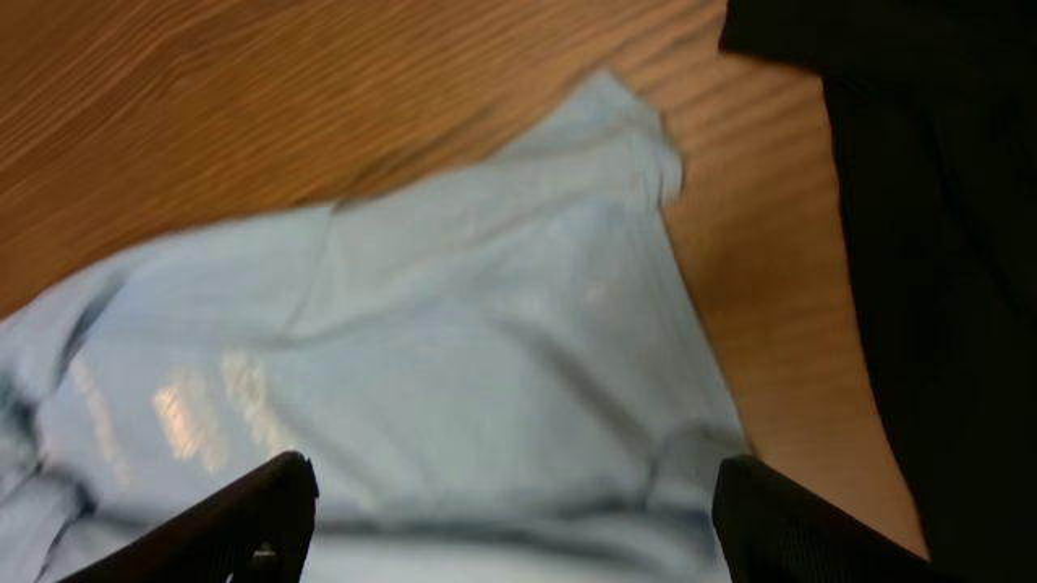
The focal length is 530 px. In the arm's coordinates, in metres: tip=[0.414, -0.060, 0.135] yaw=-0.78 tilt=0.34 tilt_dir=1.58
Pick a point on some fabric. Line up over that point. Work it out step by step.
Fabric: pixel (438, 334)
Spot straight below the gripper: (596, 309)
Gap right in the image ≈ -0.076 m
Gap up in the image ≈ -0.018 m
Image right, in the arm's axes = (cos(yaw), sin(yaw)) = (cos(-0.78), sin(-0.78)) = (0.711, -0.703)
Image up, in the arm's axes = (-sin(yaw), cos(yaw)) = (0.703, 0.711)
Move = gap right × image right + gap up × image up = -0.076 × (0.711, -0.703) + (-0.018) × (0.703, 0.711) = (-0.067, 0.041) m
New position = tip + move = (0.414, -0.060) + (-0.067, 0.041) = (0.347, -0.019) m
Distance to move = √((-0.067)² + 0.041²) = 0.079 m
Lined up to begin with (within 0.02 m)? 0.079 ≥ 0.02, so no
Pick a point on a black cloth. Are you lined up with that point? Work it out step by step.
Black cloth: pixel (924, 63)
Spot straight below the gripper: (596, 309)
Gap right in the image ≈ 0.109 m
Gap up in the image ≈ 0.095 m
Image right, in the arm's axes = (cos(yaw), sin(yaw)) = (cos(-0.78), sin(-0.78)) = (0.711, -0.703)
Image up, in the arm's axes = (-sin(yaw), cos(yaw)) = (0.703, 0.711)
Move = gap right × image right + gap up × image up = 0.109 × (0.711, -0.703) + 0.095 × (0.703, 0.711) = (0.144, -0.009) m
New position = tip + move = (0.414, -0.060) + (0.144, -0.009) = (0.558, -0.069) m
Distance to move = √(0.144² + (-0.009)²) = 0.144 m
Lined up (within 0.02 m)? 0.144 ≥ 0.02, so no
